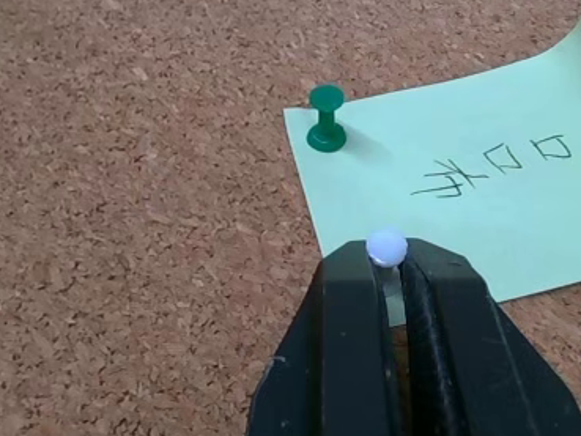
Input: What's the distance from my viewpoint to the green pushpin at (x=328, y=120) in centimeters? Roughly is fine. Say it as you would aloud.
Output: eleven centimetres
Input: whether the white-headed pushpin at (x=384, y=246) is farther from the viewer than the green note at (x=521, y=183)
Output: no
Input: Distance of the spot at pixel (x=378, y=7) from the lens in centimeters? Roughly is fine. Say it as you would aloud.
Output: fourteen centimetres
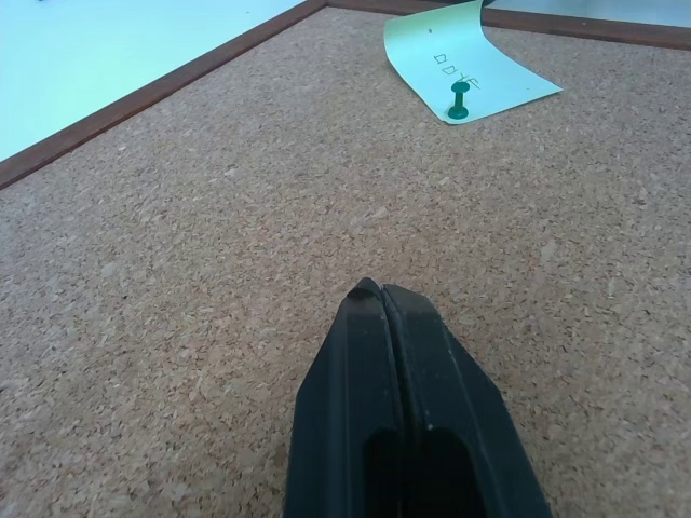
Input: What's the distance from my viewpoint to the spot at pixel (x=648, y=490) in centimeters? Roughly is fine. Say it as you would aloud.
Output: eight centimetres
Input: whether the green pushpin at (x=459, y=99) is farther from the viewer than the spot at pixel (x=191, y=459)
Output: yes
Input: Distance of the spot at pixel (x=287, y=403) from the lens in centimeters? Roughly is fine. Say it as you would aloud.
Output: nine centimetres
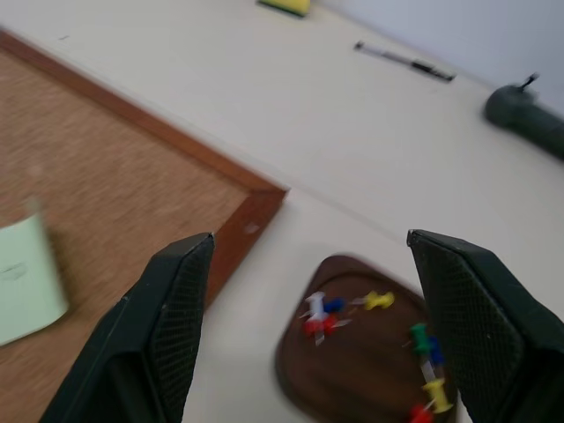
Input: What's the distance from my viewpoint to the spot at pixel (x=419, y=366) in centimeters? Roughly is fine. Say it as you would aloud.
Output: seventeen centimetres
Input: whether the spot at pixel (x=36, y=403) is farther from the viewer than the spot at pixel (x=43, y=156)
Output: no
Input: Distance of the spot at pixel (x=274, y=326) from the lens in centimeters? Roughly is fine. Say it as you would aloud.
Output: seventeen centimetres
